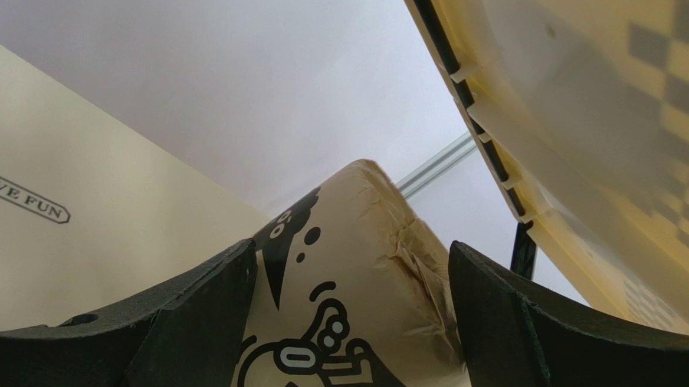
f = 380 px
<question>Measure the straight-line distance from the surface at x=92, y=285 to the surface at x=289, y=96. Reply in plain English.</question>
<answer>32.3 centimeters or so.</answer>
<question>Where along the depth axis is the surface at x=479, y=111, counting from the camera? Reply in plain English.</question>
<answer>That's 28.4 centimeters.</answer>
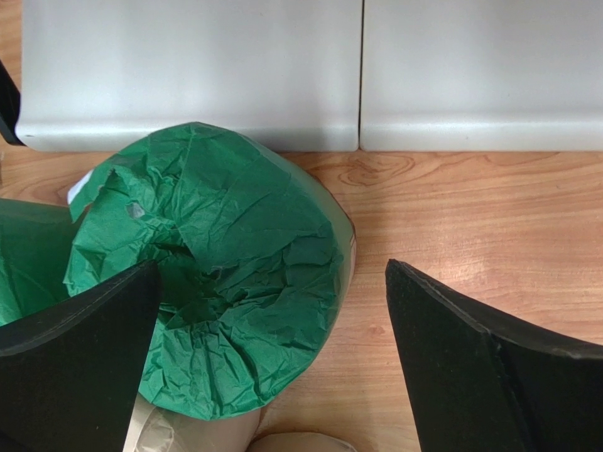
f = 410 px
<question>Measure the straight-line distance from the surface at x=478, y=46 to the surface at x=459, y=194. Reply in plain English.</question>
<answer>8.1 centimeters or so.</answer>
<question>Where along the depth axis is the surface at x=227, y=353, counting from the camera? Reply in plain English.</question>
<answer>That's 14.0 centimeters.</answer>
